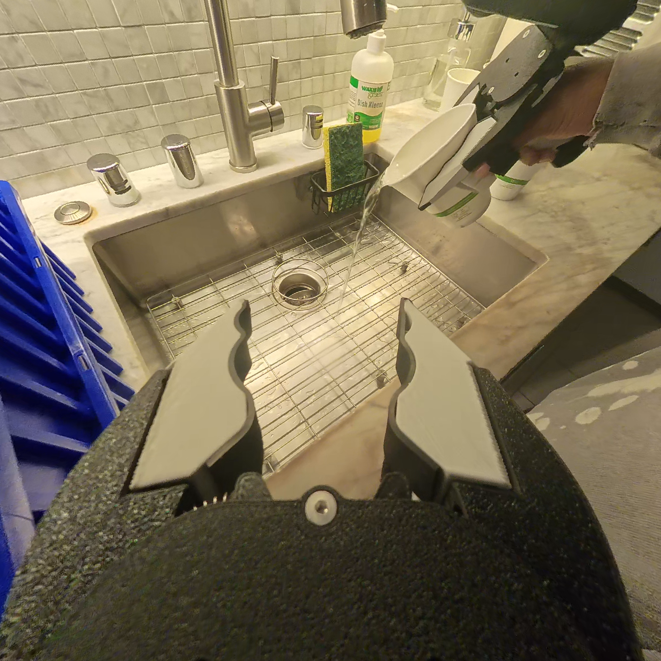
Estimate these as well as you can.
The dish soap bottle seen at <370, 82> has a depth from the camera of 508 millimeters.
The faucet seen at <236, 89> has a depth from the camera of 410 millimeters.
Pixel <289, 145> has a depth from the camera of 567 millimeters.
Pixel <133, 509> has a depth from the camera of 55 millimeters.
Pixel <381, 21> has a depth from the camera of 262 millimeters.
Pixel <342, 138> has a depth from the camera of 537 millimeters.
